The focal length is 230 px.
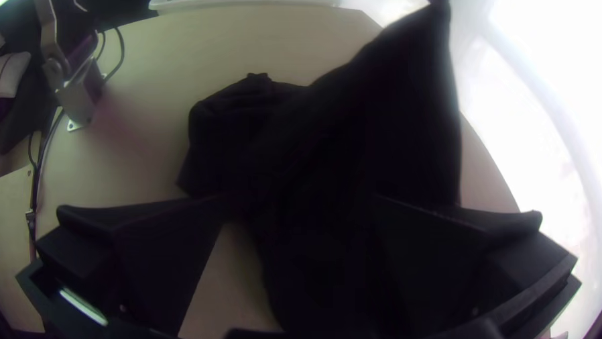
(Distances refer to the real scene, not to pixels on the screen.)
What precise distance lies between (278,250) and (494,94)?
0.68 metres

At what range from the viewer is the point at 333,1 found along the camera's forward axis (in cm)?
52.1

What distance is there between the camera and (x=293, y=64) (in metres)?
0.35

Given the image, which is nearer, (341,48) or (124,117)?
(124,117)

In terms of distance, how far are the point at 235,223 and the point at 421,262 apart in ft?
0.53

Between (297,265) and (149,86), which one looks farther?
(149,86)

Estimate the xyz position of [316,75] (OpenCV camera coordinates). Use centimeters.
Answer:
(2.4, -14.8, 34.4)

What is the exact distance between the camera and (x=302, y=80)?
331mm

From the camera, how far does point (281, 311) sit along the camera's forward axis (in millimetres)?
168

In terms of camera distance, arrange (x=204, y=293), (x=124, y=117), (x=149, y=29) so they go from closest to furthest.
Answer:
(x=204, y=293)
(x=124, y=117)
(x=149, y=29)

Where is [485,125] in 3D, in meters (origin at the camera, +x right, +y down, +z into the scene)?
(0.552, -0.110, 0.518)

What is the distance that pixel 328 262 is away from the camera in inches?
7.50

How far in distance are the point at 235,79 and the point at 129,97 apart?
6.57 inches

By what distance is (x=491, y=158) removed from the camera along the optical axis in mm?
348

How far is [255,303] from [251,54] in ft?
1.16

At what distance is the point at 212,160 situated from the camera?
7.78 inches

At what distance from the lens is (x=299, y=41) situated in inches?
15.40
